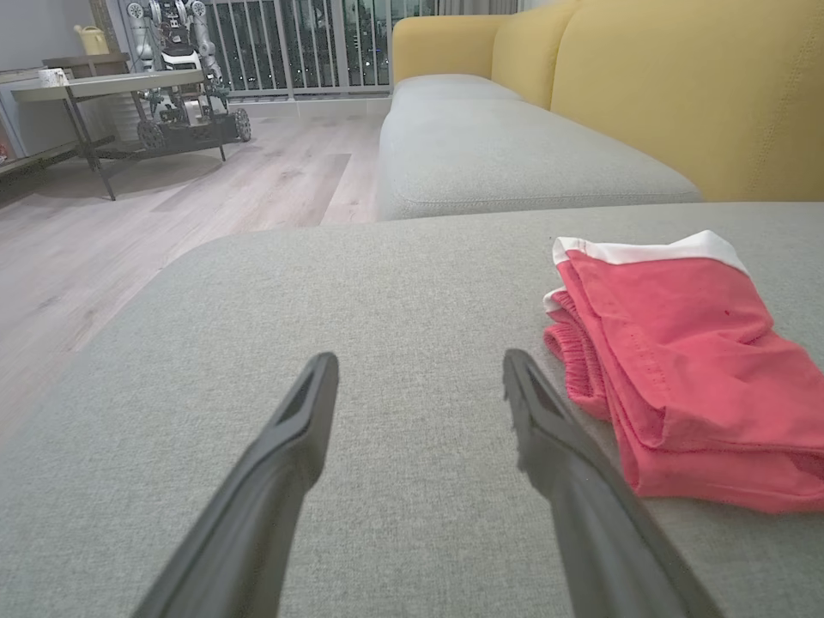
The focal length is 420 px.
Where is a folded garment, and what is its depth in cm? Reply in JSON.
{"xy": [693, 360], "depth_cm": 21.1}
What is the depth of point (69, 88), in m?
1.63
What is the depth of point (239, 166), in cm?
228.2
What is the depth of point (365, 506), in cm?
19.9
